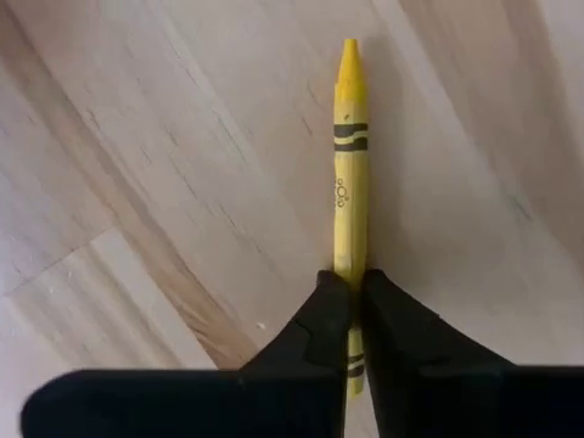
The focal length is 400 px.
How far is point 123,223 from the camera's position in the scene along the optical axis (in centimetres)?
10.5

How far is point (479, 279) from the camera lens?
9.9cm

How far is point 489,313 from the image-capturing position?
101 millimetres

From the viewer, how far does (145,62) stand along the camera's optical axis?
0.096 metres

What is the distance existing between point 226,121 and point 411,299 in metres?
0.060

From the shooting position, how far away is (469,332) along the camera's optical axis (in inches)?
4.04

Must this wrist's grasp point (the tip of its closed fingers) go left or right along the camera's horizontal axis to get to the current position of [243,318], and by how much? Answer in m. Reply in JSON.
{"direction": "left", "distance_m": 0.030}

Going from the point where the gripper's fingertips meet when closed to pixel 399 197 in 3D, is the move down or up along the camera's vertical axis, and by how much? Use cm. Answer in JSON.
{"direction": "up", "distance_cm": 2.5}

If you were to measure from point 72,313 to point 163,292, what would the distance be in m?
0.027

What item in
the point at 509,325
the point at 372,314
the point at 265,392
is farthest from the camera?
the point at 509,325

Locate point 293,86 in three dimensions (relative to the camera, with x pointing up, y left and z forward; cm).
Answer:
(3.1, -0.1, 9.4)

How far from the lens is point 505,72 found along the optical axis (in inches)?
3.48

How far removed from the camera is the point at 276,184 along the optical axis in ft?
0.325

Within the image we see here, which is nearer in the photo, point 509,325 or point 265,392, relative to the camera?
point 265,392

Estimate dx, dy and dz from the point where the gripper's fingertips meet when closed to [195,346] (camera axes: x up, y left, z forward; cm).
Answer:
(-1.5, 4.4, 0.2)

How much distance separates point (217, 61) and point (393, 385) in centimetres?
8.0

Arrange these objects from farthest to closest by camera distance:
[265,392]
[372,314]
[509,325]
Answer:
1. [509,325]
2. [372,314]
3. [265,392]

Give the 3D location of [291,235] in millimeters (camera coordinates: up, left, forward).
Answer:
(-4, 0, 101)

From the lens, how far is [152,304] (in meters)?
0.109

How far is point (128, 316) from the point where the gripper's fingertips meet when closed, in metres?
0.062

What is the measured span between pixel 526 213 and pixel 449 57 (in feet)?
0.140

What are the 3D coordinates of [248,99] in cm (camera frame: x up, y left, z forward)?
(2.9, 1.0, 9.5)

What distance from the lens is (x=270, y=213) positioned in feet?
0.330

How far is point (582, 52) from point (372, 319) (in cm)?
7.7

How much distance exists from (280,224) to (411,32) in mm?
55

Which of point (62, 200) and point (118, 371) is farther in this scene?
point (62, 200)

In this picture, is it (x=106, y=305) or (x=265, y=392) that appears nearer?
(x=265, y=392)
